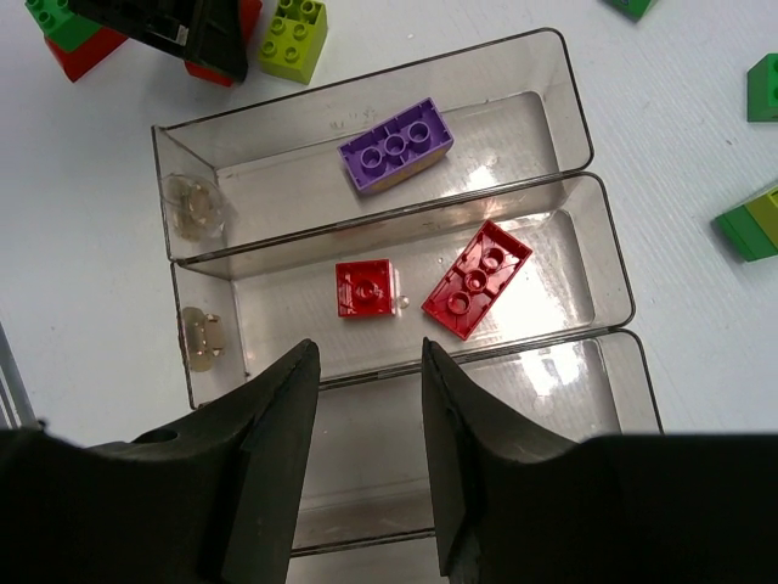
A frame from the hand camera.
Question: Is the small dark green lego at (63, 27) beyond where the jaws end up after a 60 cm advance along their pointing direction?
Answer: no

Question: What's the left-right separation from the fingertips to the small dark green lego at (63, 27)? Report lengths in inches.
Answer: 8.4 in to the left or so.

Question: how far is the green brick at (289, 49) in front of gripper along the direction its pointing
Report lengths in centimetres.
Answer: Approximately 23.5 cm.

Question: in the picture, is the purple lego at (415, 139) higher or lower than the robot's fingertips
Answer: The purple lego at (415, 139) is higher in the picture.

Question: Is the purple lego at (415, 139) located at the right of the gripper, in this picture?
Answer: yes

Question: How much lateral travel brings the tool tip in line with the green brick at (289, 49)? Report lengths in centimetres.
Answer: Maybe 5.9 cm to the left.

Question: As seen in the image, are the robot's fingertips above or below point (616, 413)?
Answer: In the image, the robot's fingertips are above point (616, 413).

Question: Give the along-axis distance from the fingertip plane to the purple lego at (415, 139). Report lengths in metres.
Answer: Roughly 0.183 m.

